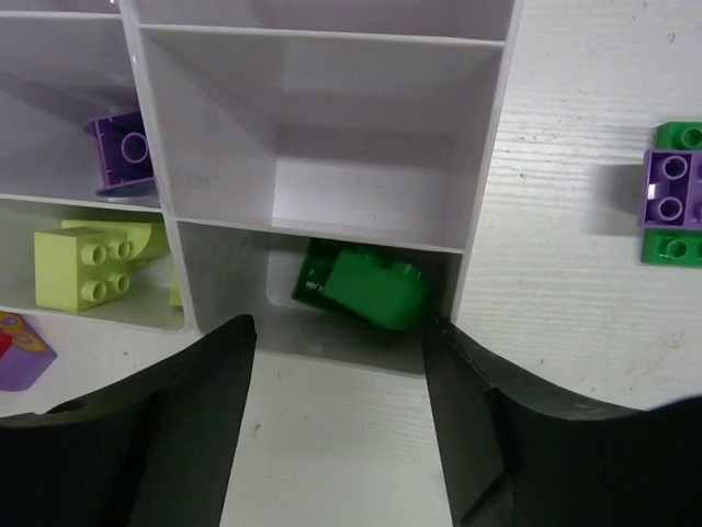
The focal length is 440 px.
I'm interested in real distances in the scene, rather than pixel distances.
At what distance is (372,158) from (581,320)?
0.130 meters

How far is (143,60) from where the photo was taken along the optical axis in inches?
4.52

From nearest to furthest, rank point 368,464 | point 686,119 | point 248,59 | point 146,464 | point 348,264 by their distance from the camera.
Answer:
point 146,464
point 248,59
point 348,264
point 686,119
point 368,464

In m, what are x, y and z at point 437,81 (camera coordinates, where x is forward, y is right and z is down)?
(0.128, 0.025, -0.055)

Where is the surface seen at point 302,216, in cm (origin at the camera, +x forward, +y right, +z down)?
(22.3, -2.6, -2.5)

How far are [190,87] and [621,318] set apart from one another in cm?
21.1

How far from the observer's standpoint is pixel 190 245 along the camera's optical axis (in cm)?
14.8

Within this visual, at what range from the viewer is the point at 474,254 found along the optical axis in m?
0.215

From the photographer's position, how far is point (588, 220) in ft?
0.673

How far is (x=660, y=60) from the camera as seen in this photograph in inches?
7.61

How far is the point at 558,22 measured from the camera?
0.198 meters

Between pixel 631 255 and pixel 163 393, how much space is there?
0.210 m

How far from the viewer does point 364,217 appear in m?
0.218

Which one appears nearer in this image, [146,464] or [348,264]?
[146,464]

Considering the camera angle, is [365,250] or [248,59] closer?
[248,59]

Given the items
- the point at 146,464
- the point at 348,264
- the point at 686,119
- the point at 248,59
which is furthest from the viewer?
the point at 686,119

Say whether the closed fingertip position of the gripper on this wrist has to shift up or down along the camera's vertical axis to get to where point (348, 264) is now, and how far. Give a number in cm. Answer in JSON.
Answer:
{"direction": "up", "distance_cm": 2.0}

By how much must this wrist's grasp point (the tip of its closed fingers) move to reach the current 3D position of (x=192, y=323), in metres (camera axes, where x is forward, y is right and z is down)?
(0.011, -0.054, 0.002)

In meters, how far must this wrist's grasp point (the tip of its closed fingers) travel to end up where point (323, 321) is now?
0.065

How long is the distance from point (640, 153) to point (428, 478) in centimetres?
19.3

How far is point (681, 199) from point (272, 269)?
186 mm

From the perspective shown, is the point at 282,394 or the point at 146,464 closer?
the point at 146,464

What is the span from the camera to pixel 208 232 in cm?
15.9

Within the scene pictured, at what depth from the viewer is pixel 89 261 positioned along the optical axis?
0.176 metres

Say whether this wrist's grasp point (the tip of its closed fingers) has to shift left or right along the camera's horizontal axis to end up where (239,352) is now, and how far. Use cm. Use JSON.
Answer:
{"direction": "left", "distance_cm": 2.8}

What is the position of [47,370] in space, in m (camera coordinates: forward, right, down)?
(0.260, -0.185, 0.063)

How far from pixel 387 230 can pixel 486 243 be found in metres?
0.049
